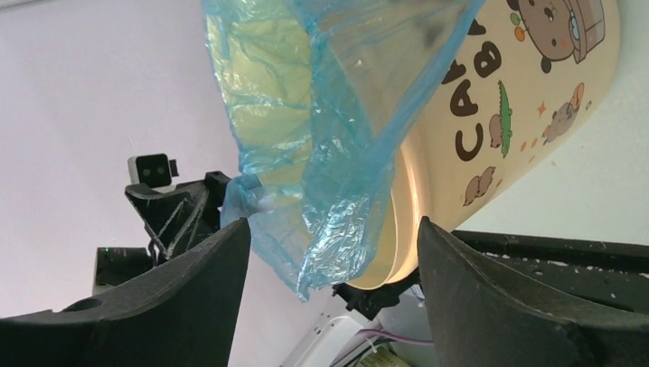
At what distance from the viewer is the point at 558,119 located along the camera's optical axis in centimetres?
25.2

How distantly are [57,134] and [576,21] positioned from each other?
87.9 centimetres

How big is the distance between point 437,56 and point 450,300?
0.125 m

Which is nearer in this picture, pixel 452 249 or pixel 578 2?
pixel 452 249

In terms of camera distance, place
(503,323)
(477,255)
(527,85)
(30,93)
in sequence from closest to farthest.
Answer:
(503,323) → (477,255) → (527,85) → (30,93)

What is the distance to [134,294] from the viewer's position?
8.2cm

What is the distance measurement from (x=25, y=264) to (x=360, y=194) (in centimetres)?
84.1

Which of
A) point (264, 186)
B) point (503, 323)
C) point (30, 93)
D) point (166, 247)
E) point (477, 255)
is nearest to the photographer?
point (503, 323)

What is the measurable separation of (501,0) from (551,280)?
0.363 metres

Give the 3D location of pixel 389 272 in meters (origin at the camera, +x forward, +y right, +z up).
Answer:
(0.238, 0.040, -0.055)

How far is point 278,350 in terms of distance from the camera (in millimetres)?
936

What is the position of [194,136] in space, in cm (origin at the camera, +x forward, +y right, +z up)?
(88.1, -29.0, 10.6)

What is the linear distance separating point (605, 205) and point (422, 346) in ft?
1.995

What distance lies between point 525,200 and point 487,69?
0.281m

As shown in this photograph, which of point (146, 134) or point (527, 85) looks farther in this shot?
point (146, 134)

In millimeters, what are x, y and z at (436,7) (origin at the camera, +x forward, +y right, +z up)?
(195, 57, 89)

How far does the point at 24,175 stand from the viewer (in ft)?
2.499

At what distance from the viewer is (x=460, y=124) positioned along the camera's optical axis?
19.5 centimetres

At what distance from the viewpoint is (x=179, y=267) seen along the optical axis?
9.8 centimetres

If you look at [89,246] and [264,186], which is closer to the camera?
[264,186]

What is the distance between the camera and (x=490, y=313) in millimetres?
79

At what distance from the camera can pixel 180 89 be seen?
34.39 inches

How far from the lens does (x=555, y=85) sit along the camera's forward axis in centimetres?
23.4
